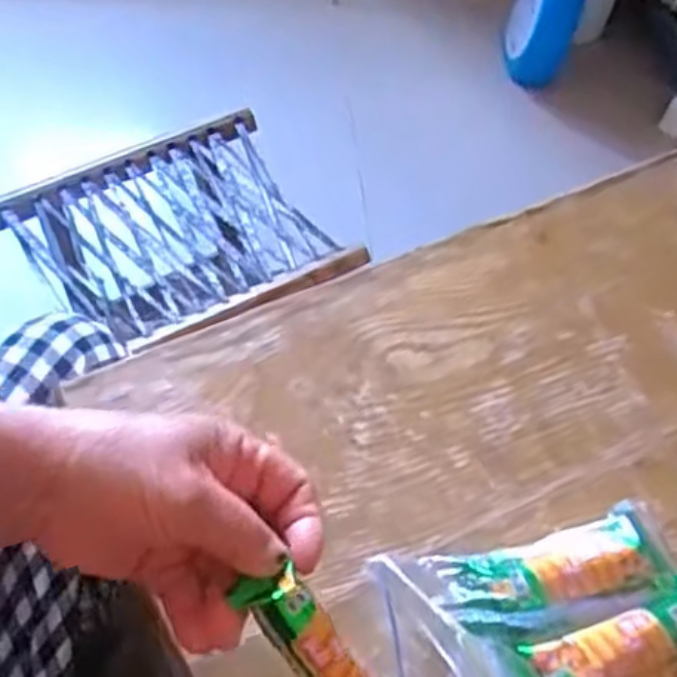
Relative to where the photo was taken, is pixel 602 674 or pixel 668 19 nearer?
pixel 602 674

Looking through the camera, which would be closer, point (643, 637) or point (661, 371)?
point (643, 637)

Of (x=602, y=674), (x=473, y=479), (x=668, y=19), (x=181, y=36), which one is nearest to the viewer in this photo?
(x=602, y=674)

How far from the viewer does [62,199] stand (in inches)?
34.01

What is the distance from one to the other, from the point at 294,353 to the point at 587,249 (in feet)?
0.632

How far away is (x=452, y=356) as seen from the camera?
503mm

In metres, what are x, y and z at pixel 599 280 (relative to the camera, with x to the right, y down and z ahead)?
(0.147, -0.033, 0.547)

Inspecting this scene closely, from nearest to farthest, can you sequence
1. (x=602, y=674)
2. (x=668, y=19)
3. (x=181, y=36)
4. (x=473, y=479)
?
(x=602, y=674)
(x=473, y=479)
(x=668, y=19)
(x=181, y=36)

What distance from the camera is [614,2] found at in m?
1.420

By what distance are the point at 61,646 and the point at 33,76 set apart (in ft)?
5.254

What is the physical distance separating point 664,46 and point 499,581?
1193 millimetres

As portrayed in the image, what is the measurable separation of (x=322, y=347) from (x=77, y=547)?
190mm

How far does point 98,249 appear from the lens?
32.83 inches

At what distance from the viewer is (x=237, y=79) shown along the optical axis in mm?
1833

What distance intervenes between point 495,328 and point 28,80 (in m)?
1.584

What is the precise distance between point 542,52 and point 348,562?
3.796 feet

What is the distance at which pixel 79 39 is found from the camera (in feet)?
5.786

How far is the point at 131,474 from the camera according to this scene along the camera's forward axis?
0.327 metres

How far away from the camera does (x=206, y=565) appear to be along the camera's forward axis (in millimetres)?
363

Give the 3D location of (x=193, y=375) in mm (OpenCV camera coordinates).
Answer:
(-75, 19, 472)

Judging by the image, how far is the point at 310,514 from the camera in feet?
1.208

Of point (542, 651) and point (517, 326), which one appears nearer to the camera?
point (542, 651)

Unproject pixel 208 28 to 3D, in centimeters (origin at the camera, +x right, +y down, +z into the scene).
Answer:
(-24.9, -58.7, 173.8)
